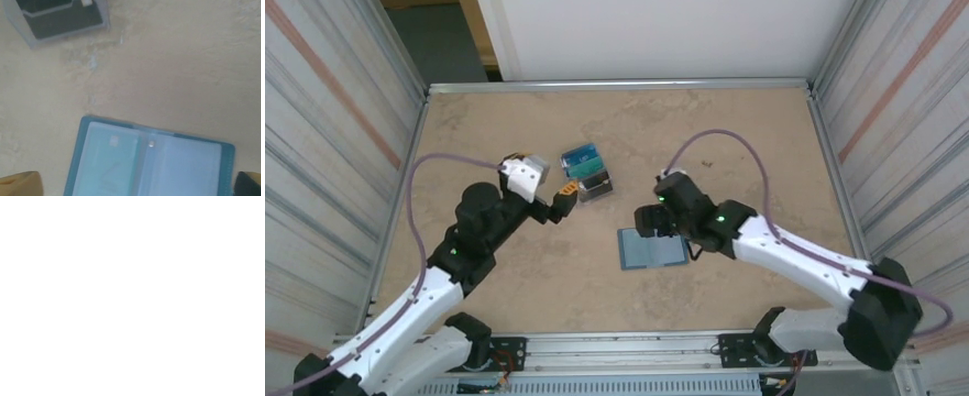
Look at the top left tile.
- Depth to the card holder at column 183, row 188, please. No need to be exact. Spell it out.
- Twenty centimetres
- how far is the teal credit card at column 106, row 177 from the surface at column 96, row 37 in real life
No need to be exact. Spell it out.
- Sixteen centimetres
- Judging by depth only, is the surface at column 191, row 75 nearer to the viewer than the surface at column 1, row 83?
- Yes
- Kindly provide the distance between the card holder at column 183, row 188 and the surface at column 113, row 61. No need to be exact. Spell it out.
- Fifteen centimetres
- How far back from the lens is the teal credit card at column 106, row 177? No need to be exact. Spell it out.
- Twenty-two centimetres
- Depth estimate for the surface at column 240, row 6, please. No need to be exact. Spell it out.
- Twenty-four centimetres
